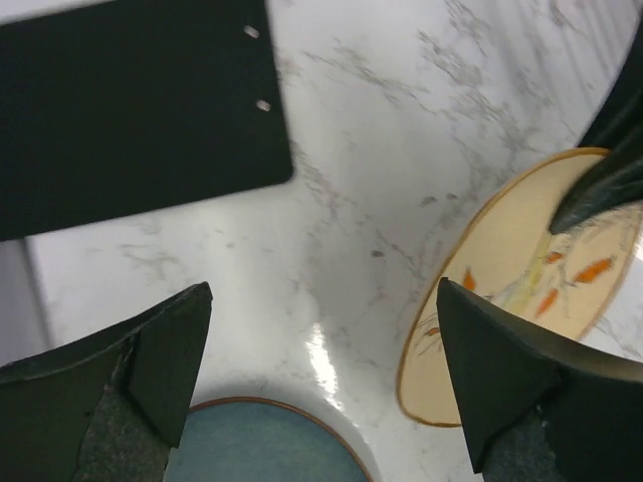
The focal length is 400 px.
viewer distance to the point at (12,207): 13.9 in
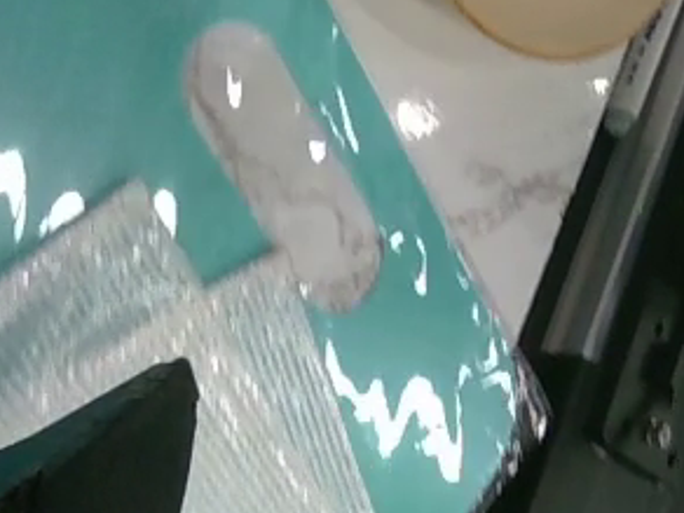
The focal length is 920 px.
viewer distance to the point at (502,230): 11.5 in
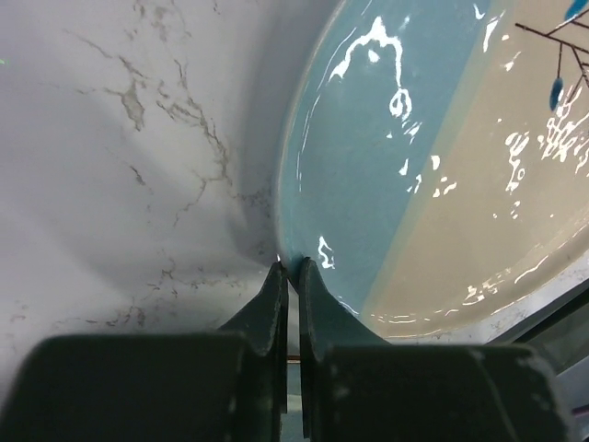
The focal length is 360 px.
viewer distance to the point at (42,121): 3.8 in
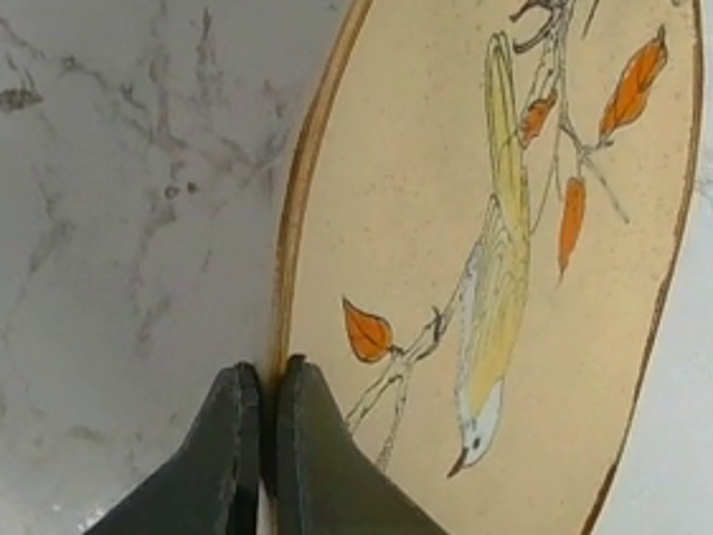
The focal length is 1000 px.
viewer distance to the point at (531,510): 10.6 in
